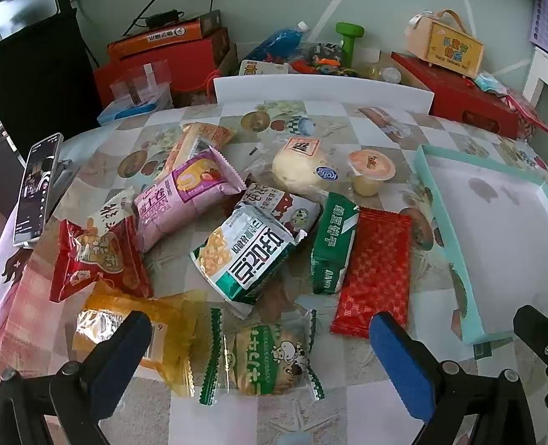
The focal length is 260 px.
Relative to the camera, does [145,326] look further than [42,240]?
No

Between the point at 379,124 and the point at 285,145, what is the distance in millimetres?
186

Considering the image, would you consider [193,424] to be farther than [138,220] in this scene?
No

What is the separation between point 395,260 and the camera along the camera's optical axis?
0.632 ft

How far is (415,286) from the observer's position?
0.187 metres

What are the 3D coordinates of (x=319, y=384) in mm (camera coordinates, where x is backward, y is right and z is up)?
(-139, 31, -103)

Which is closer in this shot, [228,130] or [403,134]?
[228,130]

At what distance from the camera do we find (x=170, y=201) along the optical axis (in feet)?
0.646

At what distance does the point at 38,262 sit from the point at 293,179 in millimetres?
256

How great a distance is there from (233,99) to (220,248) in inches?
12.65

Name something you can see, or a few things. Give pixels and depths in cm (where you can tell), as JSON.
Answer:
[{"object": "wide teal-rimmed white tray", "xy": [450, 253], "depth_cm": 19.2}, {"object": "red bag", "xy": [94, 257], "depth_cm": 14.8}, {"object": "jelly cup", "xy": [370, 166], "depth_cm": 22.8}, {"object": "phone", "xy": [35, 191]}, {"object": "white board", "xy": [324, 88], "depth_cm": 38.4}, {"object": "yellow packet", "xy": [178, 332], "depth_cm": 13.7}]

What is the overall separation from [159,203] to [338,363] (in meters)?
0.186

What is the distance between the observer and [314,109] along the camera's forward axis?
352 mm

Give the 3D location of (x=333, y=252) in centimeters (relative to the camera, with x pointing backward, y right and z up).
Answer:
(-16.3, 3.9, -1.9)

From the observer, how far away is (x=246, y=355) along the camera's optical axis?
138 mm

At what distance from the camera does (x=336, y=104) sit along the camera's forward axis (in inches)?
14.44

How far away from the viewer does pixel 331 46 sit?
0.527 m

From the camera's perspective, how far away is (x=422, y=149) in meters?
0.256
